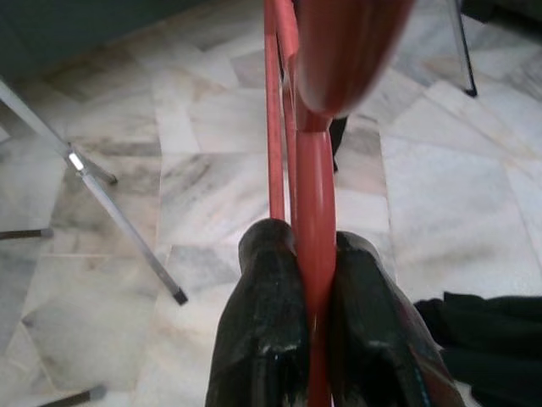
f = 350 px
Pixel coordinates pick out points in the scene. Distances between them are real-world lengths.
Tell me how far it is between the point at 27,225 and the point at 60,242. Roughly is fine. 13 cm
What is the distance between the point at 226,213 and the point at 121,332, measured point to point? Roughly is fine. 38 cm
Which is closer: the point at 121,332, the point at 27,225? the point at 121,332
Camera-to-point at 451,281 range? Roughly is fine. 78 cm
how far apart the point at 385,287 and the point at 451,281
Roughly is fine. 83 cm
Which one is more distant from the lens: the point at 60,242 or the point at 385,287? the point at 60,242
